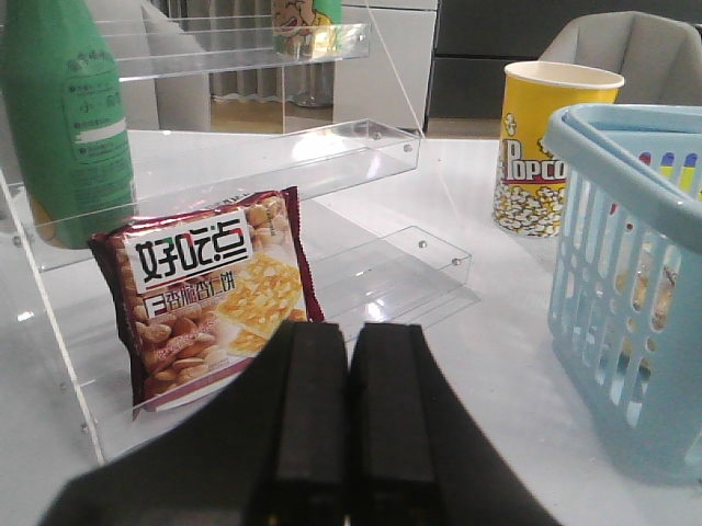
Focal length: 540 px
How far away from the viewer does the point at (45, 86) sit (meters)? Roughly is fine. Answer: 0.30 meters
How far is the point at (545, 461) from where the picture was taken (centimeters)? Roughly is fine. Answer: 34 centimeters
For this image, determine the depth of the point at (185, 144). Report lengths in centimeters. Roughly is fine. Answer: 85 centimeters
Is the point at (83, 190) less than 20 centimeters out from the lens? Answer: No
